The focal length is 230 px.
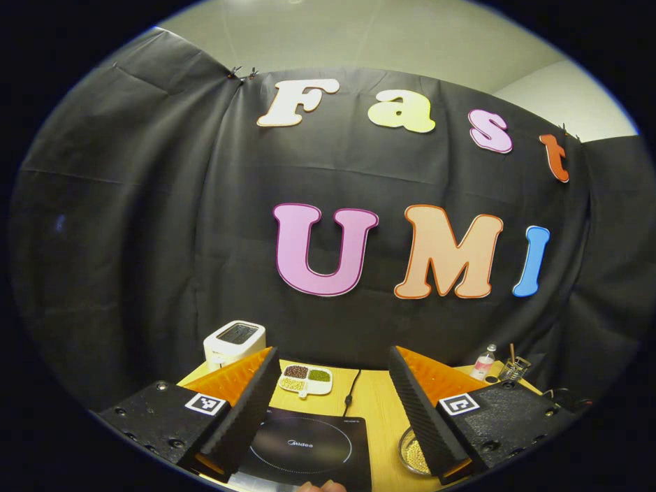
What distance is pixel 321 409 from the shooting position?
43.1cm

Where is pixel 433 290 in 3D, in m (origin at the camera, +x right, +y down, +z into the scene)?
(0.309, 0.148, 0.593)

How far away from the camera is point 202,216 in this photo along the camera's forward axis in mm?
662

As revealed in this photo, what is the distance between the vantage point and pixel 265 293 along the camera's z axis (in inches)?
26.02

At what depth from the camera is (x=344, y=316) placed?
2.084 feet

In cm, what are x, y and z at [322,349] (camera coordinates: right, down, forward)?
(-2.1, 38.2, 65.4)

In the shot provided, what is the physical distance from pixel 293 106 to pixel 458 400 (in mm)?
915

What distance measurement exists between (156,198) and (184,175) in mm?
131

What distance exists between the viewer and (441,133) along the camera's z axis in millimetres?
573

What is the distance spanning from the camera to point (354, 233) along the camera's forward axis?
61.1cm

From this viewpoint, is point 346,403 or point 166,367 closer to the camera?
point 346,403

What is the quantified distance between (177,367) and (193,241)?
530mm

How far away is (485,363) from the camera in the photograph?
17.71 inches

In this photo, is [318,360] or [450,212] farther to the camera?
[318,360]

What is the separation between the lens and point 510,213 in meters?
0.537

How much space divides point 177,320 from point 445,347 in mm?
913

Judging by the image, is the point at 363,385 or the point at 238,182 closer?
the point at 363,385
